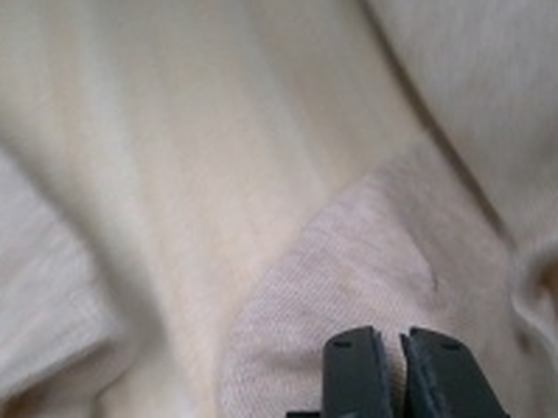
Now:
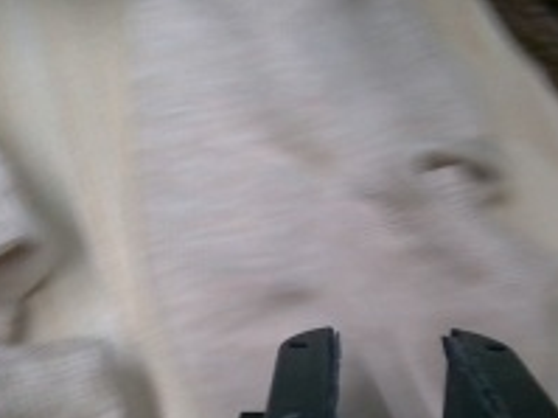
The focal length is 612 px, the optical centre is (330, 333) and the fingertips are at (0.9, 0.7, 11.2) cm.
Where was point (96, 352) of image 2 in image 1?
out of view
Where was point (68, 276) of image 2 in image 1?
[146, 369]
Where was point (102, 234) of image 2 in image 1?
[183, 320]
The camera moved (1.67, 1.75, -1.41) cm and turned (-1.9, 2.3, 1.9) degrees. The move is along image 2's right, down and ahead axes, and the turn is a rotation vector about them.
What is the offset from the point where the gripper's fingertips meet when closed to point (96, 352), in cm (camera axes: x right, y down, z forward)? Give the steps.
In image 1: out of view, so can't triangulate
Estimated depth ~ 11.8 cm
Right of the camera = (x - centre x) * depth / focal length = (96 - 330) * 11.8 / 612 = -4.5 cm
Down from the camera = (y - centre y) * depth / focal length = (352 - 333) * 11.8 / 612 = 0.4 cm
From the fingertips = (right, down, depth) - fingertips = (-4.5, 0.4, 11.8) - (0.9, 0.7, 11.2) = (-5.4, -0.3, 0.6) cm
Between the fingers? no
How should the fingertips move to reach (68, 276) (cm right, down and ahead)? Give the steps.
In image 1: (146, 369)
Lens distortion: small
With the camera's turn undone = (146, 369) rotated by (1.9, -2.3, -1.9) degrees = (120, 356)
Disparity in y = 356 - 276 = 80 px
Pixels from centre = 356 - 333 = 23 px
Depth = (focal length * move down - pixels from centre * move ahead) / disparity = (612 * 1.75 - 23 * (-1.41)) / 80 = (1071 - (-32.43)) / 80 = 1103.43 / 80 = 13.8 cm
Right of the camera = (x - centre x) * depth / focal length = (68 - 330) * 13.8 / 612 = -5.9 cm
Down from the camera = (y - centre y) * depth / focal length = (276 - 333) * 13.8 / 612 = -1.3 cm
From the fingertips = (right, down, depth) - fingertips = (-5.9, -1.3, 13.8) - (0.9, 0.7, 11.2) = (-6.8, -2.0, 2.6) cm
Between the fingers? no
